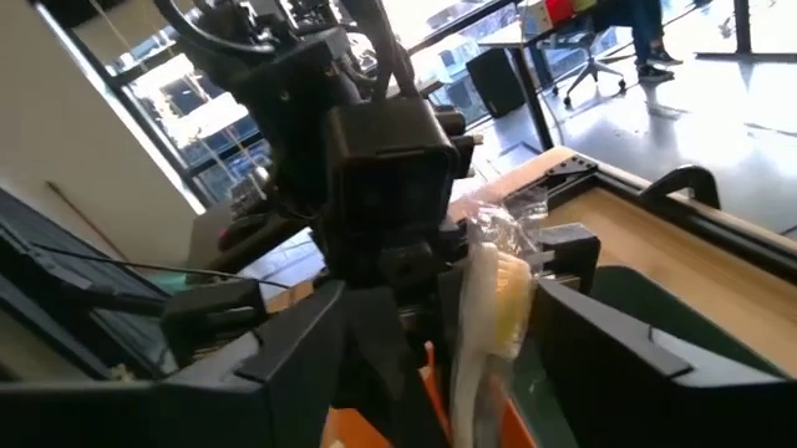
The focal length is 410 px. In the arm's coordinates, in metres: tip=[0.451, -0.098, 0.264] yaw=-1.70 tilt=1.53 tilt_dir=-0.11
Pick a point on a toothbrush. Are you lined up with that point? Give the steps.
Toothbrush: pixel (496, 294)
Where the gripper would land if it went straight down: (452, 306)
Offset right in the picture ≈ 0.013 m
Offset up in the picture ≈ -0.007 m, after correcting for the viewing angle (in raw pixels, the point is above the landing spot)
Picture right, in the arm's axes = (cos(yaw), sin(yaw)) = (cos(-1.70), sin(-1.70)) = (-0.129, -0.992)
Picture up, in the arm's axes = (-sin(yaw), cos(yaw)) = (0.992, -0.129)
Move = offset right × picture right + offset up × picture up = 0.013 × (-0.129, -0.992) + (-0.007) × (0.992, -0.129) = (-0.009, -0.012) m
New position = tip + move = (0.451, -0.098) + (-0.009, -0.012) = (0.442, -0.110) m
Length of the move = √((-0.009)² + (-0.012)²) = 0.015 m
Lined up (within 0.02 m)? 0.015 < 0.02, so yes
